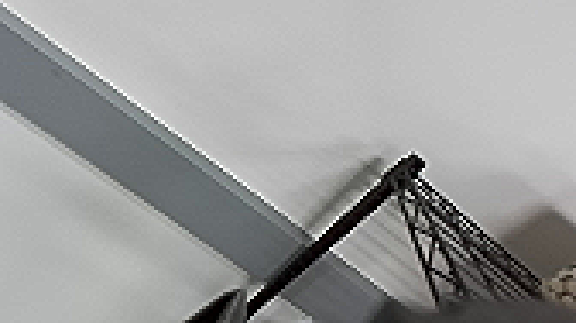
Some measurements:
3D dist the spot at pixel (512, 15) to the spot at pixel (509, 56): 0.051m
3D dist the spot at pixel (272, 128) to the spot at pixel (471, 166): 0.319m
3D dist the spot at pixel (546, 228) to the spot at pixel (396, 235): 0.246m
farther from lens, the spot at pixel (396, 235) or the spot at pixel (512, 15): The spot at pixel (396, 235)
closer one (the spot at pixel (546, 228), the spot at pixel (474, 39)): The spot at pixel (474, 39)
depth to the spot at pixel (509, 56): 0.409m
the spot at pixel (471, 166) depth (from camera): 0.483m
